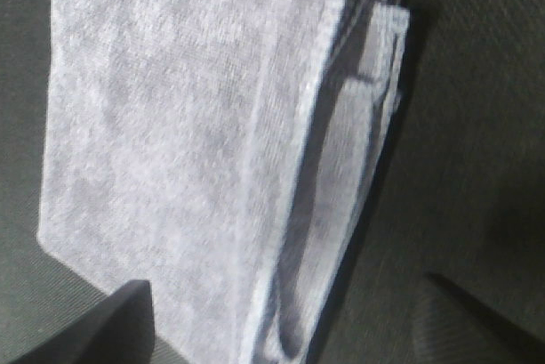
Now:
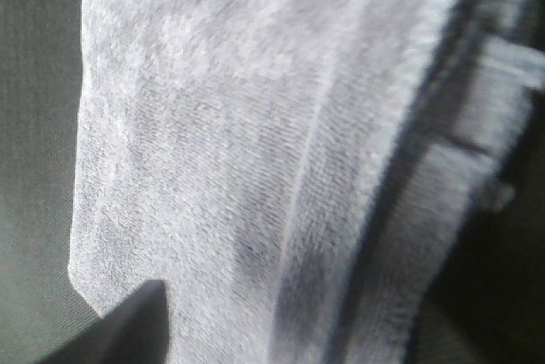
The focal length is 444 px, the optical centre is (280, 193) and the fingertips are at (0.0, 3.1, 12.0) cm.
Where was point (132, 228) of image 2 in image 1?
[106, 183]
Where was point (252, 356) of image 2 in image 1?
[218, 266]
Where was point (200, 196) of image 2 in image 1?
[170, 144]
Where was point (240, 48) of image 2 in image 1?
[201, 21]
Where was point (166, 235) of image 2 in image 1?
[139, 183]
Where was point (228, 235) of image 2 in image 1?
[195, 172]
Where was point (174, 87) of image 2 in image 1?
[144, 57]
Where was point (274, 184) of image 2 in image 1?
[230, 126]
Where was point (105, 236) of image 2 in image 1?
[78, 195]
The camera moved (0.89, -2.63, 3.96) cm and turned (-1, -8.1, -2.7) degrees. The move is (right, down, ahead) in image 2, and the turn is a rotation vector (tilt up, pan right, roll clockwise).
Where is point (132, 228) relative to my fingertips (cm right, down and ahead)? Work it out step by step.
In image 1: (106, 183)
Lens distortion: small
Without the rotation = (106, 183) rotated by (1, 8.1, 2.7) degrees = (176, 169)
Shift in y = 169 - 228 = -59 px
Pixels from centre = 169 - 193 = -24 px
Depth = (focal length * move down - pixels from centre * move ahead) / shift = (444 * (-2.63) - (-24) * 3.96) / (-59) = (-1167.72 - (-95.04)) / (-59) = -1072.68 / (-59) = 18.2 cm
Right of the camera = (x - centre x) * depth / focal length = (132 - 280) * 18.2 / 444 = -6.1 cm
Down from the camera = (y - centre y) * depth / focal length = (228 - 193) * 18.2 / 444 = 1.4 cm
Offset = (right, down, depth) - fingertips = (-6.1, 1.4, 18.2) - (0.0, 3.1, 12.0) = (-6.1, -1.7, 6.2) cm
Would closing now pinch that exact spot? no
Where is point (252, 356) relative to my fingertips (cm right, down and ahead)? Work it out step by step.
In image 1: (218, 266)
Lens distortion: small
Without the rotation = (218, 266) rotated by (1, 8.1, 2.7) degrees = (278, 256)
Shift in y = 256 - 356 = -100 px
Pixels from centre = 256 - 193 = 63 px
Depth = (focal length * move down - pixels from centre * move ahead) / shift = (444 * (-2.63) - 63 * 3.96) / (-100) = (-1167.72 - 249.48) / (-100) = -1417.2 / (-100) = 14.2 cm
Right of the camera = (x - centre x) * depth / focal length = (252 - 280) * 14.2 / 444 = -0.9 cm
Down from the camera = (y - centre y) * depth / focal length = (356 - 193) * 14.2 / 444 = 5.2 cm
Offset = (right, down, depth) - fingertips = (-0.9, 5.2, 14.2) - (0.0, 3.1, 12.0) = (-0.9, 2.1, 2.2) cm
Would closing now pinch that exact spot? no
